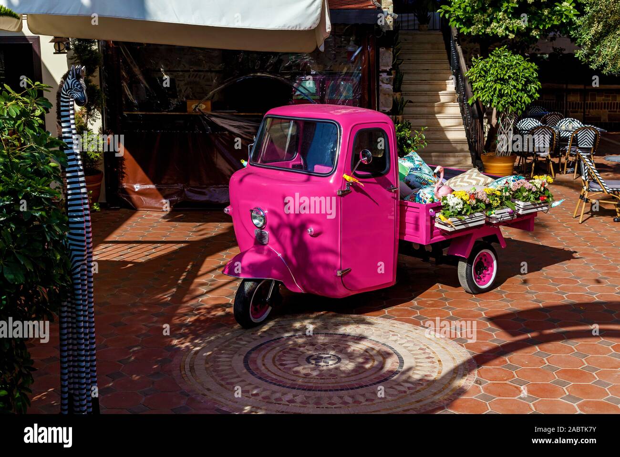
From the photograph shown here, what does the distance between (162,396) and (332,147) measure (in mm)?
2934

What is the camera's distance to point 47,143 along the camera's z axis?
4.12 meters

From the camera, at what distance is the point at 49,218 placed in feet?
12.6

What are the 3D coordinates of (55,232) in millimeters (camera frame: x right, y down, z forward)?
(-1429, 24, 3896)

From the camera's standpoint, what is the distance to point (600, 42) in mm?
11984

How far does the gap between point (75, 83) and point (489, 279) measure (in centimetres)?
563

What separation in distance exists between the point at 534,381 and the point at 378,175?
2544 millimetres

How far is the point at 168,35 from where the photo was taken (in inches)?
366

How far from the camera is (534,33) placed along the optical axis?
15.7m

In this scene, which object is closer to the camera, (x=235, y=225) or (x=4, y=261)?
(x=4, y=261)

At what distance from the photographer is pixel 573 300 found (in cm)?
787

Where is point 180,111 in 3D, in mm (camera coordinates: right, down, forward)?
(-2384, -2169, 12852)

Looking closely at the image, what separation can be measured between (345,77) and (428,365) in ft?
24.5

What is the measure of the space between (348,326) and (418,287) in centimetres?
165

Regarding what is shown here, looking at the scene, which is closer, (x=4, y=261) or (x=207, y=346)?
(x=4, y=261)

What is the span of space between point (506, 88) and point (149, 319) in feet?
34.4

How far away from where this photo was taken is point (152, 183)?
42.0ft

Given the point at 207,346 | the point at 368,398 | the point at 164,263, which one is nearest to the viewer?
the point at 368,398

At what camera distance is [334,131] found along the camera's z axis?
278 inches

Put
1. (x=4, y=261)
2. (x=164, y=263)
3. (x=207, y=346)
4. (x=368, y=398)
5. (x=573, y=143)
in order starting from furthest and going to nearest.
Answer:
1. (x=573, y=143)
2. (x=164, y=263)
3. (x=207, y=346)
4. (x=368, y=398)
5. (x=4, y=261)

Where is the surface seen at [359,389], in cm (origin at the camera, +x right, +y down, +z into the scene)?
(41, 134, 577)

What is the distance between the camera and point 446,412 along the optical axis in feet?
17.5

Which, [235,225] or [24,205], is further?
[235,225]
